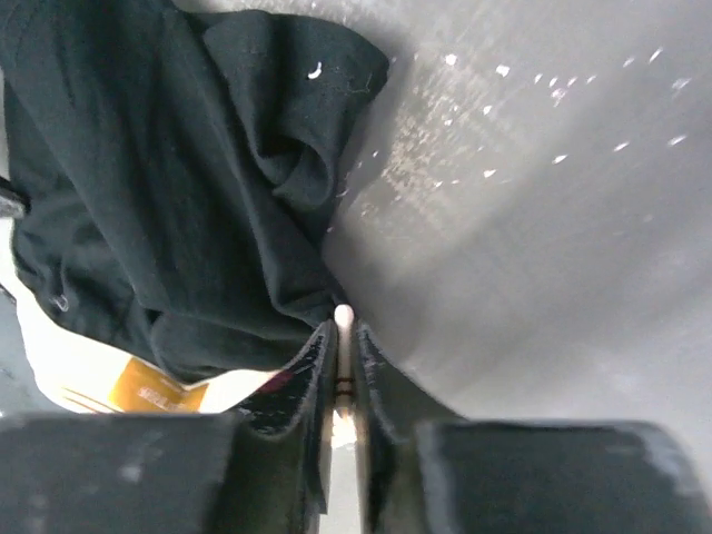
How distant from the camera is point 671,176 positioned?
0.394 ft

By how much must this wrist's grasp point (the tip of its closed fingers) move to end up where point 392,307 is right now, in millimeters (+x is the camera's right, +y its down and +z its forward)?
(18, -6, 21)

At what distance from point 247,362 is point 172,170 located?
3.26 inches

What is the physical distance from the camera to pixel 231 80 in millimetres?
139

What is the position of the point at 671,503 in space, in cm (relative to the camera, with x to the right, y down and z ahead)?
(2.3, 1.7, 3.2)

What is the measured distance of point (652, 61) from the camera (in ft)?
0.371

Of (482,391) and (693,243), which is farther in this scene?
(482,391)

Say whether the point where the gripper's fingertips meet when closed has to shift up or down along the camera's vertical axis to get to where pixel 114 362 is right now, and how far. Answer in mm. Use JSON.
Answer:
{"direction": "down", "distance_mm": 24}

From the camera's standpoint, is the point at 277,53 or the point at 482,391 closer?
the point at 277,53

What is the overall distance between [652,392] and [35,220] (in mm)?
279

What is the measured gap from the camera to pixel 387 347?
0.178 metres

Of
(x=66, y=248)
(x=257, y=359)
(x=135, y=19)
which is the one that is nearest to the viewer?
(x=135, y=19)

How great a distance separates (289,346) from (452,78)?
0.392 ft

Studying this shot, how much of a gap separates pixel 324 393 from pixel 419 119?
0.096m

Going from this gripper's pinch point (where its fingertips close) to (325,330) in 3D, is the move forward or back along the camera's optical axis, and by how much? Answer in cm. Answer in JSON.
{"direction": "back", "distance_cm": 2.0}

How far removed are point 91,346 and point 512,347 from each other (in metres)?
0.192

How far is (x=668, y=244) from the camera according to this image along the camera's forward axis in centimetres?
12.6

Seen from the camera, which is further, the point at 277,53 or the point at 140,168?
the point at 140,168

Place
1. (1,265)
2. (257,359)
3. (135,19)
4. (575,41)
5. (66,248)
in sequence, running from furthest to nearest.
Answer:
1. (1,265)
2. (66,248)
3. (257,359)
4. (135,19)
5. (575,41)

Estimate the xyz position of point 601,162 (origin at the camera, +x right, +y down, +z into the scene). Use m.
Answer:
(0.071, -0.031, 0.126)

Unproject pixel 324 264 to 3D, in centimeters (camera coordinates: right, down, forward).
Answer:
(-1.2, -0.3, 16.9)

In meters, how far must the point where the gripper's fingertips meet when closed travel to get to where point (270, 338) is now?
0.042

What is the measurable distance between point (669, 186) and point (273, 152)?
4.63 inches

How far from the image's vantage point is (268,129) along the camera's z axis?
138 millimetres

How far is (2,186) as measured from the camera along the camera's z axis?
0.727 feet

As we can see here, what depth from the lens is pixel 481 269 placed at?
0.495 feet

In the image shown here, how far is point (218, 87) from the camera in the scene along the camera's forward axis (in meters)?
0.141
